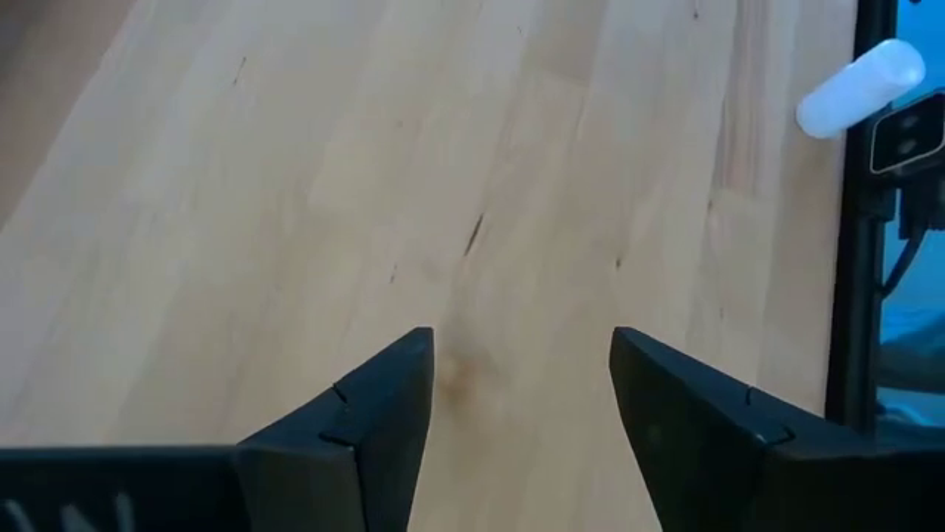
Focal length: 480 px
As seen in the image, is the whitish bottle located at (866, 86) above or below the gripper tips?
In the image, the whitish bottle located at (866, 86) is above the gripper tips.

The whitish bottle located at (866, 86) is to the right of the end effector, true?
yes

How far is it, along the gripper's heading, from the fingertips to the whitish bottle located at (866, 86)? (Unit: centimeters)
20.8 cm from the fingertips.

